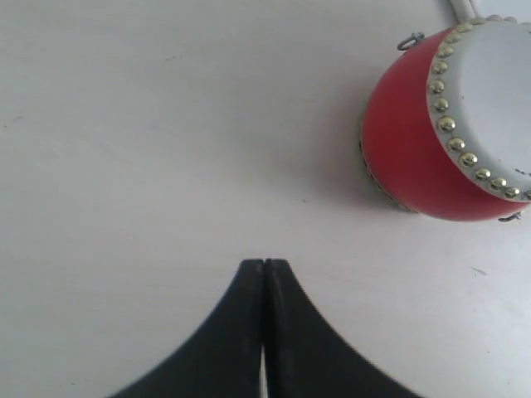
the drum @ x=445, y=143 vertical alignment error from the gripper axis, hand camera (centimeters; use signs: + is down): -0.7
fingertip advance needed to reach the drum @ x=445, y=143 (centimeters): 13.6
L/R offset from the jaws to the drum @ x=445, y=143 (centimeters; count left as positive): -10.6
